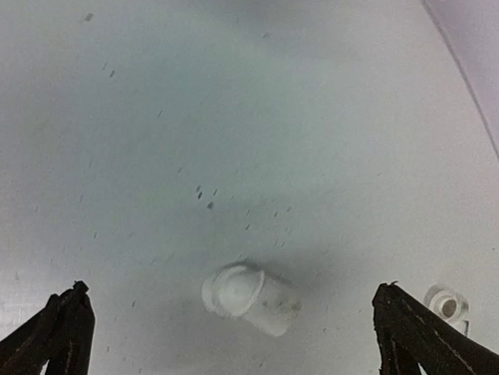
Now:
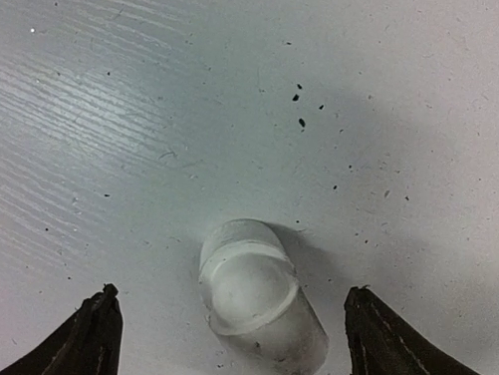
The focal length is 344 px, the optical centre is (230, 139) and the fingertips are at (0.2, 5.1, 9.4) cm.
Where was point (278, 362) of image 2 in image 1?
[280, 306]
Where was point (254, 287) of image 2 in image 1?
[244, 281]
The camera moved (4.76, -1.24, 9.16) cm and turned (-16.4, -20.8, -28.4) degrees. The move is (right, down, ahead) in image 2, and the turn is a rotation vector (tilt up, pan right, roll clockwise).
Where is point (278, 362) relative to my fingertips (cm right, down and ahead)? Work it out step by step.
Match in image 1: (280, 306)
Lens distortion: too large to triangulate
Depth by eye: about 9.3 cm
Right of the camera: about 1.5 cm
Down from the camera: about 7.1 cm
Offset = (right, down, depth) - fingertips = (1.5, 7.1, 9.3) - (0.2, 5.1, 9.4) = (1.3, 2.0, -0.1) cm
Between the fingers? maybe
